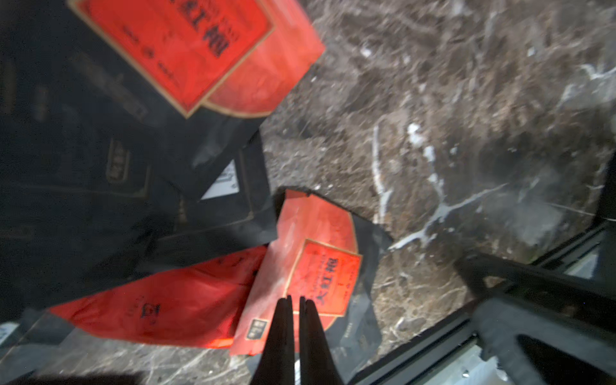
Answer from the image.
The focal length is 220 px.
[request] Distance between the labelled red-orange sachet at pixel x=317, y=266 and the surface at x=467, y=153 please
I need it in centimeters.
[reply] 15.3 cm
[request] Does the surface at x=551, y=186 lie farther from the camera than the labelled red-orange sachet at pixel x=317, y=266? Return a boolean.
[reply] True
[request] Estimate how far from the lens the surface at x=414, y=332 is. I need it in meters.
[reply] 0.198 m
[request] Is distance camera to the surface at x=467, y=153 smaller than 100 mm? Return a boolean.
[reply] False
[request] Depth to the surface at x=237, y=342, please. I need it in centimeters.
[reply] 10.6 cm
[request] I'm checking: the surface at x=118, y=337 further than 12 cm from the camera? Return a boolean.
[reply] False
